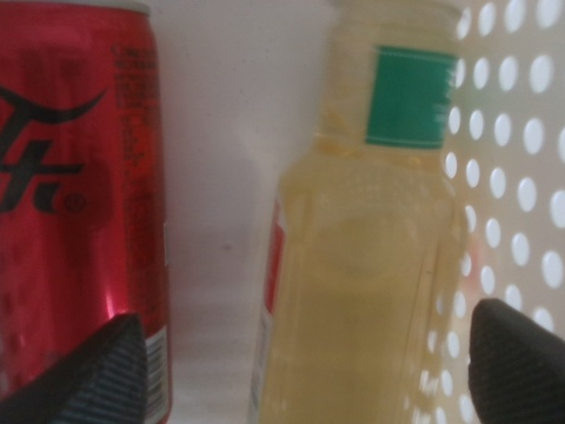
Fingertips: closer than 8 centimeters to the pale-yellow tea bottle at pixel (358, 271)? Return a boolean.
True

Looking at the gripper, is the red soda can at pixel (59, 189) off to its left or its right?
left

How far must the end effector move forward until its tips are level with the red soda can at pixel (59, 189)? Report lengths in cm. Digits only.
3.8

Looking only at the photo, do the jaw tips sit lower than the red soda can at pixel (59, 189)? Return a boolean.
True

